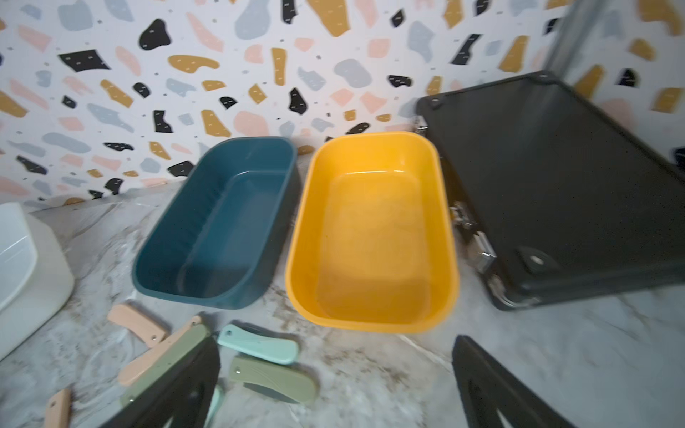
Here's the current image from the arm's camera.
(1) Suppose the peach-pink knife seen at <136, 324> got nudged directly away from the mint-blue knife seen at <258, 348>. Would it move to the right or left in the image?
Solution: left
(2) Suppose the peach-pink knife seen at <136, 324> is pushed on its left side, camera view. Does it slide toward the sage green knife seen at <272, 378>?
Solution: yes
